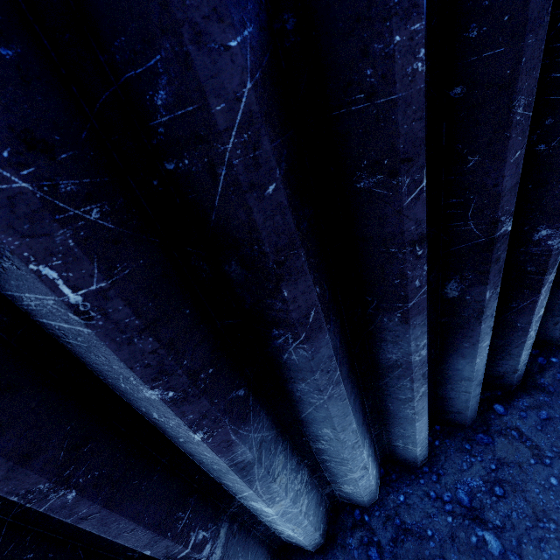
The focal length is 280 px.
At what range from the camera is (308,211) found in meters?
0.92

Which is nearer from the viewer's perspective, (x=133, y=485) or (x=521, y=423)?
(x=133, y=485)

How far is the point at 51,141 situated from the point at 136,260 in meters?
0.30

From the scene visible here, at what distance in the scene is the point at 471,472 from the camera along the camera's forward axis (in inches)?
81.5

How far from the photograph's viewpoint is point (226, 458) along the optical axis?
1165 millimetres

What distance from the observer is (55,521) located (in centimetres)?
112

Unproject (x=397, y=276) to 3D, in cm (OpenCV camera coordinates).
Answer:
(48, -2, 114)

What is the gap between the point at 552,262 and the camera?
5.25ft

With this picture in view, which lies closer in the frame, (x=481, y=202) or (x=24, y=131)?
(x=24, y=131)

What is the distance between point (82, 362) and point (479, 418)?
2.79 m

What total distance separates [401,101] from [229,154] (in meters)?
0.52

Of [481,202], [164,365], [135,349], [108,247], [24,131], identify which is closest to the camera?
[24,131]

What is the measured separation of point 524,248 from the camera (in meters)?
1.58

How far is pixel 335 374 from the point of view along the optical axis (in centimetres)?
122

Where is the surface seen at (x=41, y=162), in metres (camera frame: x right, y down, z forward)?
(-0.48, -0.24, 0.56)

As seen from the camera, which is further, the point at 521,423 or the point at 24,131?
the point at 521,423

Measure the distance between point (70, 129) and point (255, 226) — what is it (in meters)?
0.46

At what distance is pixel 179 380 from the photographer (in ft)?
2.93

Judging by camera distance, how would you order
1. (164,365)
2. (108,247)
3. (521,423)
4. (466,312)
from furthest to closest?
(521,423) > (466,312) > (164,365) > (108,247)

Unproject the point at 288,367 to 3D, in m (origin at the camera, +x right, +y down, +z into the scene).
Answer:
(0.04, 0.37, 1.19)

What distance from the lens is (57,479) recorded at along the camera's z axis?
2.88 ft

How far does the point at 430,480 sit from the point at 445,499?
129mm

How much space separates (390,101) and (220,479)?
5.71 feet
